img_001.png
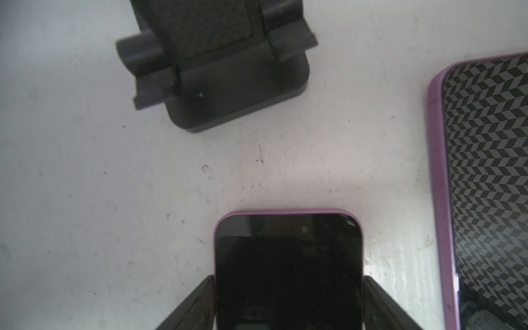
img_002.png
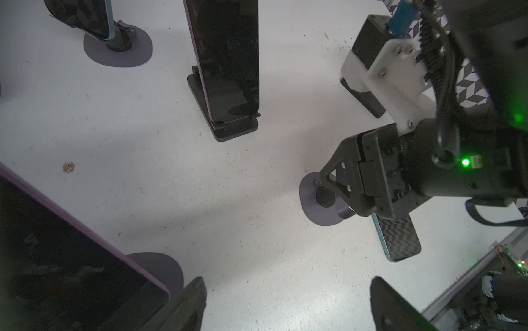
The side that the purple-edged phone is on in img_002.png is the left.
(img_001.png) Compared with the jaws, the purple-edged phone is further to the right in the image.
